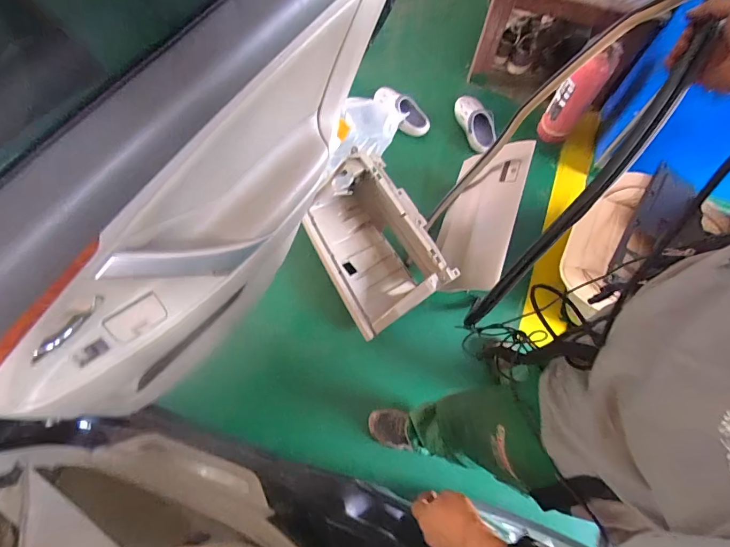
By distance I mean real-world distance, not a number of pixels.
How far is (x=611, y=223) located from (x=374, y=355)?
0.845m

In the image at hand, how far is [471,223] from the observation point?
1.378m

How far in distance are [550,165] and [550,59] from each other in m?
0.405

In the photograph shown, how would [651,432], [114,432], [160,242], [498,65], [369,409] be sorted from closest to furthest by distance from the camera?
[651,432]
[160,242]
[114,432]
[369,409]
[498,65]

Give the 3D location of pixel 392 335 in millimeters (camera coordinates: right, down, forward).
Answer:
(95, 214, 1378)

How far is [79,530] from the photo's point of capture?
72.7cm

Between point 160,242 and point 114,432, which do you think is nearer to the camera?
point 160,242

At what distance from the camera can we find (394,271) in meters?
1.428

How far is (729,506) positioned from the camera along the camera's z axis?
9.16 inches

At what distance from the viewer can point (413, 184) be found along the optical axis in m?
1.751

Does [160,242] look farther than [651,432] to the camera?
Yes

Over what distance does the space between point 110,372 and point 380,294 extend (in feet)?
2.766

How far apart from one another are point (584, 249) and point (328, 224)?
2.738 feet

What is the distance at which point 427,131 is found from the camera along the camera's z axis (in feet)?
5.367

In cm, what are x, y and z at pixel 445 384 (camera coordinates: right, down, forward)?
(26.9, 36.9, 132.1)

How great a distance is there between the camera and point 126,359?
0.669 metres

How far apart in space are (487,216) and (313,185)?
0.773 metres

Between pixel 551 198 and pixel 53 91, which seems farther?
pixel 551 198

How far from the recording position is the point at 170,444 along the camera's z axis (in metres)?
0.979

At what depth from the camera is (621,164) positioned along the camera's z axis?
53.7cm

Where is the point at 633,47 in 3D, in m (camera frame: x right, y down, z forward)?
(0.996, -0.837, 1.472)

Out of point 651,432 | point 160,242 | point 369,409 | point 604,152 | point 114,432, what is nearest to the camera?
point 651,432

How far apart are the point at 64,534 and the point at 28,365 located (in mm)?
390
